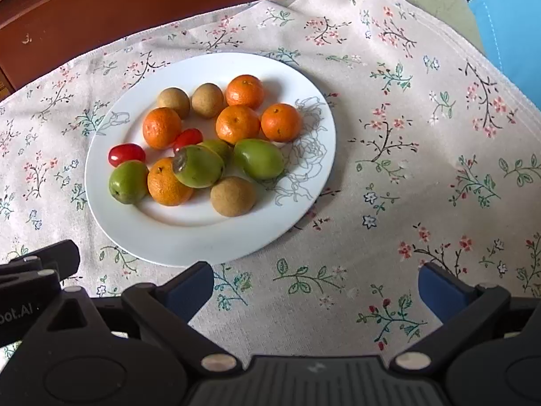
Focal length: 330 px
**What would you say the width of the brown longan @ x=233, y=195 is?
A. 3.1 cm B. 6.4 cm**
A.

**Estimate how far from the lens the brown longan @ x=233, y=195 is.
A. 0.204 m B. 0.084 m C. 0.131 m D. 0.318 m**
A.

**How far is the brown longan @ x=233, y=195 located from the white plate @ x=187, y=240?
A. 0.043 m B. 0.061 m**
A.

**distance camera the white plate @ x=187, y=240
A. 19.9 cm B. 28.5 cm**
A.

